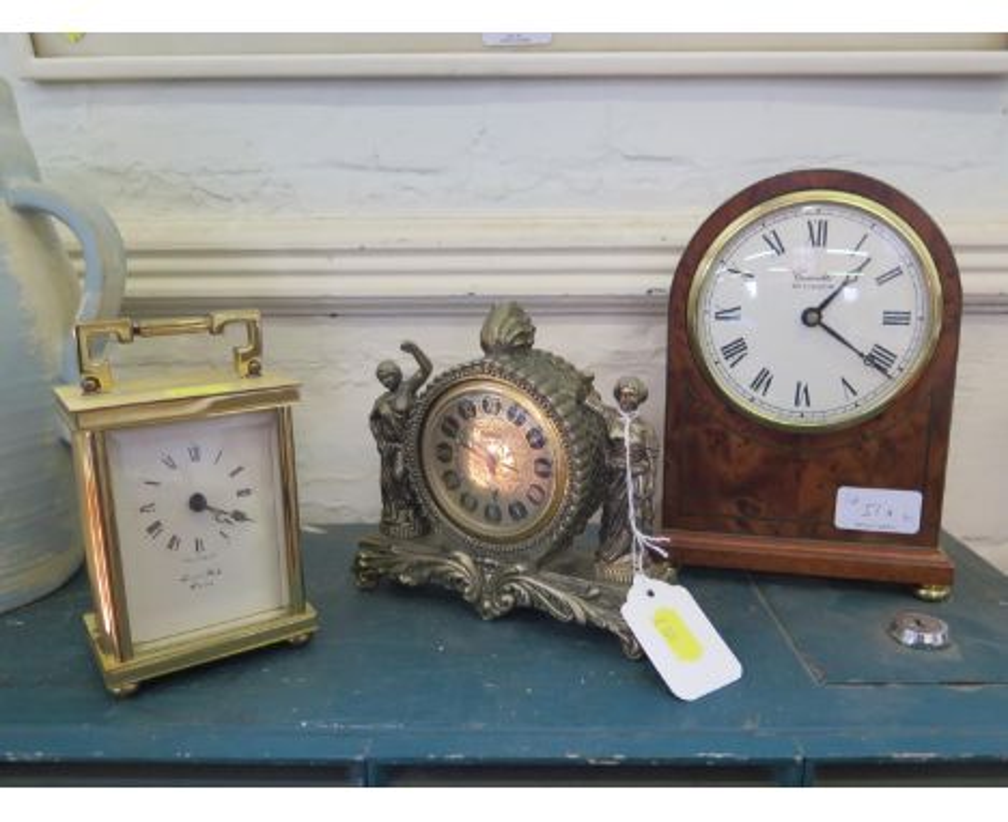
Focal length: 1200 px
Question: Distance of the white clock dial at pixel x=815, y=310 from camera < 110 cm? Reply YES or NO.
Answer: YES

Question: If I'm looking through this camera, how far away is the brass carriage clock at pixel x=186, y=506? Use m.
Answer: 0.484 m

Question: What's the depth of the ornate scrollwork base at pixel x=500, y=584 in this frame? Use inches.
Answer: 20.6 in

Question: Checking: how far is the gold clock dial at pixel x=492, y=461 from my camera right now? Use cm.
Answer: 52.0 cm

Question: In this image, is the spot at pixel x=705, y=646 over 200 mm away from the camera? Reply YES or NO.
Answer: YES

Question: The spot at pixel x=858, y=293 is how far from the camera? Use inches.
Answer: 20.7 in

